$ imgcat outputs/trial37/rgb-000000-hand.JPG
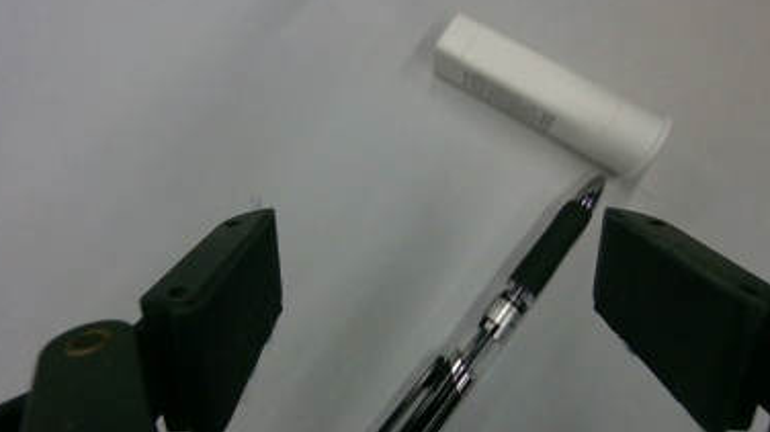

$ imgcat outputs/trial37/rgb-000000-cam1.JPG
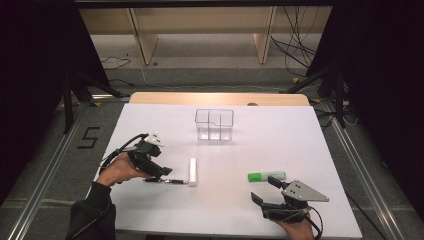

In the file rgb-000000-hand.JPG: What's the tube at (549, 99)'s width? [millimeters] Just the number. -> 25
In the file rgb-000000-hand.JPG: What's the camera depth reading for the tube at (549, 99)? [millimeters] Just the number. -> 159
